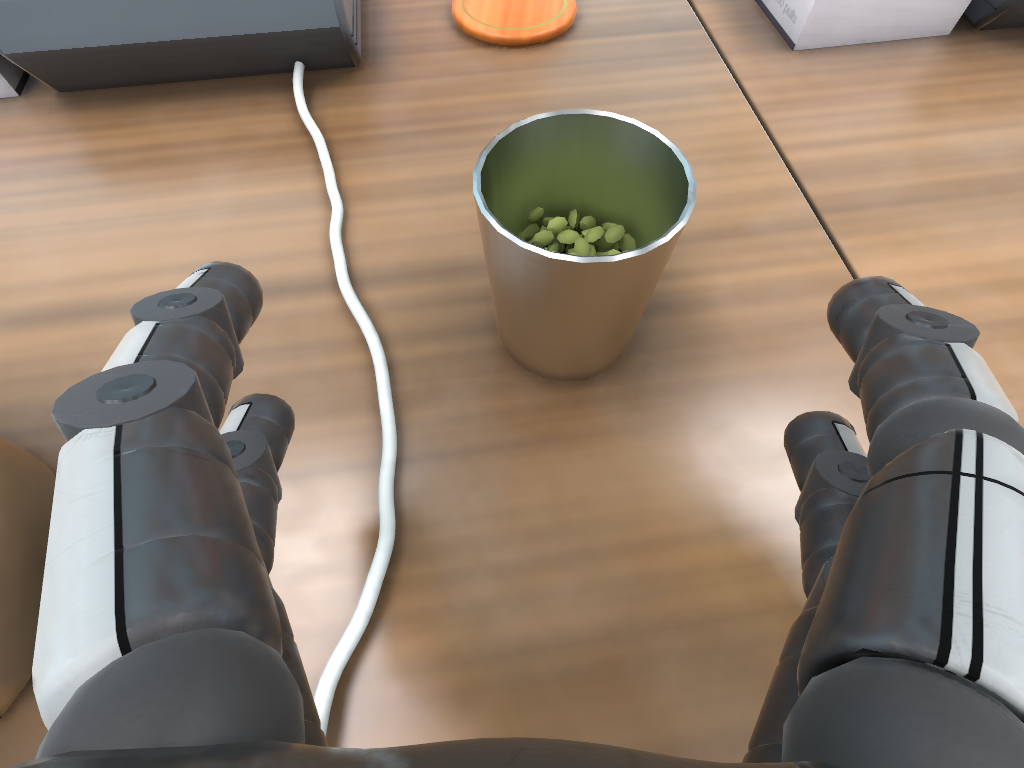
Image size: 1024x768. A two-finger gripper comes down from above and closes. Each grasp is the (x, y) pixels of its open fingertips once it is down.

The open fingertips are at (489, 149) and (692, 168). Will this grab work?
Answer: No

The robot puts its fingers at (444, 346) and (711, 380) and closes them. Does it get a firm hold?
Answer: No

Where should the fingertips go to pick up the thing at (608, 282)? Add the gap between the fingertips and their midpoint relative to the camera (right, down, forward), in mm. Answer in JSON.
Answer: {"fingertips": [[461, 277], [679, 304]], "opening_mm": 90, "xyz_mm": [23, -38, 220]}

